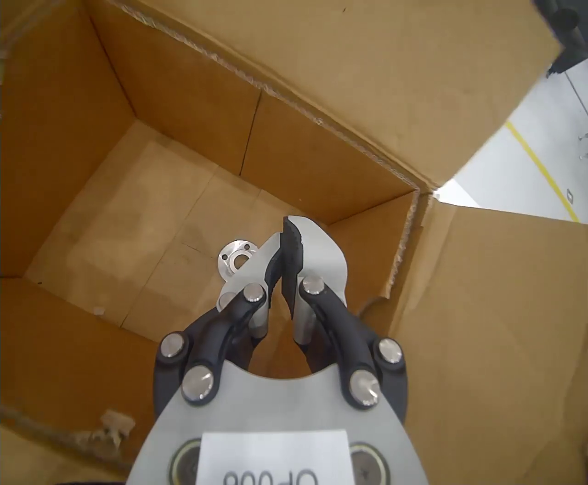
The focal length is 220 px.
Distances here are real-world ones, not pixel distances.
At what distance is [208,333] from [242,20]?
0.549ft

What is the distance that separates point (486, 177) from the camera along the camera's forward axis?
1.501 feet

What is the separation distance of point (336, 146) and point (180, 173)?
199 mm

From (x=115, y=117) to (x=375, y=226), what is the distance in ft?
0.95

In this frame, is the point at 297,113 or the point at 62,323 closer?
the point at 297,113

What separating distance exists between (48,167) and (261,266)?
0.22 metres

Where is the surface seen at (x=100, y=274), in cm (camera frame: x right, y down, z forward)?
(-19.9, 4.1, 23.7)

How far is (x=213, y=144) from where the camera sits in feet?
0.79

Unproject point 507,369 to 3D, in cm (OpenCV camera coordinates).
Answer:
(12.6, 7.4, 11.0)

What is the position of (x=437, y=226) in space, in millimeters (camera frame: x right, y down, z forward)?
(116, -8, 160)

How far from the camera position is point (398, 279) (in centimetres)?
15.9

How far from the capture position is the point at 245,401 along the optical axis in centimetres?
5.5

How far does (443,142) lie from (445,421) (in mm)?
175

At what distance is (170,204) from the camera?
0.27 m

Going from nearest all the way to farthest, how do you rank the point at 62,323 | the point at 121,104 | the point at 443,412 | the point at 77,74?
the point at 443,412 < the point at 77,74 < the point at 62,323 < the point at 121,104

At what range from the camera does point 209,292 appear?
0.26m

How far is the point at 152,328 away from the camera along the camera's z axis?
0.801 feet

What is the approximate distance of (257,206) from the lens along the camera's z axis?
0.29 metres

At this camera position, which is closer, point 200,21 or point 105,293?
point 200,21

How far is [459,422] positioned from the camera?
0.371 feet

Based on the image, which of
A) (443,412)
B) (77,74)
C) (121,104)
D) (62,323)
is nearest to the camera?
(443,412)

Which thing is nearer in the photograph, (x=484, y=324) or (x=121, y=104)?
(x=484, y=324)

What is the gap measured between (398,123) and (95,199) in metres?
0.31
